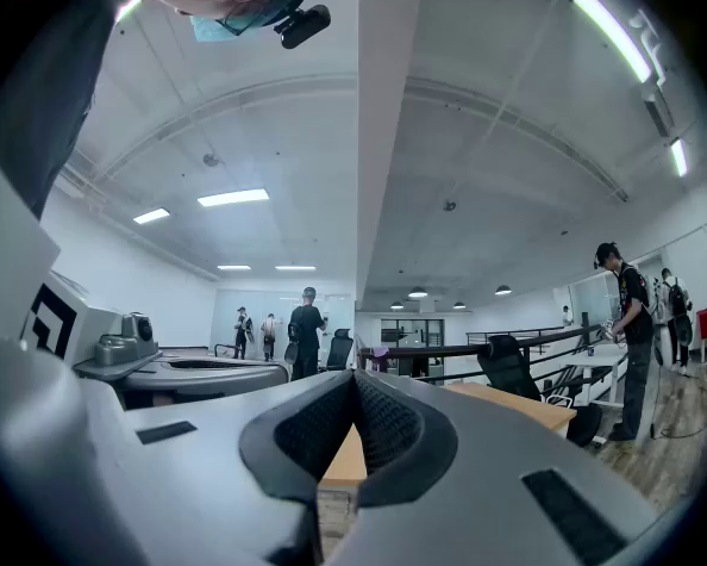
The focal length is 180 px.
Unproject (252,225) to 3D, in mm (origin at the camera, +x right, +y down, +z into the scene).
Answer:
(-2366, -1345, 3809)

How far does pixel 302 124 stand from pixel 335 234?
2.55m

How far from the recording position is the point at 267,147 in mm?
2141

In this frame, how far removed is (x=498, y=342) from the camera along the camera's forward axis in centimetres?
108.2

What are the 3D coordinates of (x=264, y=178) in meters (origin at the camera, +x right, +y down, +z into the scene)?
(-1.535, -1.810, 2.670)

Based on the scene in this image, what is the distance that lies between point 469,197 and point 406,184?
1237 millimetres

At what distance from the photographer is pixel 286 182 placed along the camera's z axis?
110.44 inches

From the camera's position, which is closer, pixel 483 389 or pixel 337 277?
pixel 483 389

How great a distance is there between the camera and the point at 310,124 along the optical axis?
1889mm

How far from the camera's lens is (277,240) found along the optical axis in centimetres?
439.8

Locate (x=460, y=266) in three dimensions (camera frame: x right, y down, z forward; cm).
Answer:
(342.2, -54.2, 523.6)

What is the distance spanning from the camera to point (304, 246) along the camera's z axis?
470.0 centimetres

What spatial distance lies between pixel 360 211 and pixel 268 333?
188.67 inches

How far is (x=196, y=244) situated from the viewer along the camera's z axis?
4.25 m

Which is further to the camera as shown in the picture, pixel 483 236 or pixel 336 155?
pixel 483 236

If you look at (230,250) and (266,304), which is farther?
(266,304)

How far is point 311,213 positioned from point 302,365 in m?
2.91

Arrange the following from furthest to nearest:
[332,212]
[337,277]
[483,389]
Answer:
1. [337,277]
2. [332,212]
3. [483,389]

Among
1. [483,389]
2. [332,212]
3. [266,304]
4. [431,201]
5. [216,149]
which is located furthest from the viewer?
[266,304]

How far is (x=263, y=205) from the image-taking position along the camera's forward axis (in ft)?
10.70

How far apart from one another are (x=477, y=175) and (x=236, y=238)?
549.8cm

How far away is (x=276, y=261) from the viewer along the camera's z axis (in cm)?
541.3

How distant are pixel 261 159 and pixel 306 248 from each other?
2.70 metres
